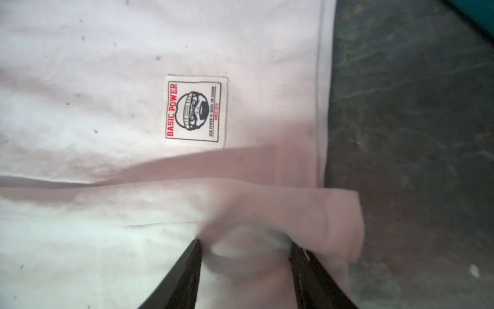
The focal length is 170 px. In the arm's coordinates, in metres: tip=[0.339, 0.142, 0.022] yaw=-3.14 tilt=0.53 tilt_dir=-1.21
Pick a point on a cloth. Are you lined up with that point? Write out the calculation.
Cloth: at (110, 196)
Where the gripper would land: (243, 246)
Gap right in the picture ≈ -0.069 m
Gap up in the picture ≈ 0.028 m
Picture right, in the arm's axes = (cos(yaw), sin(yaw)) = (cos(-3.14), sin(-3.14)) = (-1.000, -0.002)
Picture up, in the arm's axes = (-sin(yaw), cos(yaw)) = (0.002, -1.000)
Move = gap right × picture right + gap up × picture up = -0.069 × (-1.000, -0.002) + 0.028 × (0.002, -1.000) = (0.069, -0.028) m
New position = tip + move = (0.339, 0.142) + (0.069, -0.028) = (0.408, 0.114) m
Distance to move = √(0.069² + (-0.028)²) = 0.074 m
Lined up (within 0.02 m)? 0.074 ≥ 0.02, so no
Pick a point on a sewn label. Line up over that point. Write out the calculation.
Sewn label: at (196, 95)
Where the gripper would land: (243, 246)
Gap right in the picture ≈ -0.025 m
Gap up in the picture ≈ 0.080 m
Picture right, in the arm's axes = (cos(yaw), sin(yaw)) = (cos(-3.14), sin(-3.14)) = (-1.000, -0.002)
Picture up, in the arm's axes = (-sin(yaw), cos(yaw)) = (0.002, -1.000)
Move = gap right × picture right + gap up × picture up = -0.025 × (-1.000, -0.002) + 0.080 × (0.002, -1.000) = (0.025, -0.080) m
New position = tip + move = (0.339, 0.142) + (0.025, -0.080) = (0.364, 0.062) m
Distance to move = √(0.025² + (-0.080)²) = 0.084 m
Lined up before the move (within 0.02 m)? 0.084 ≥ 0.02, so no
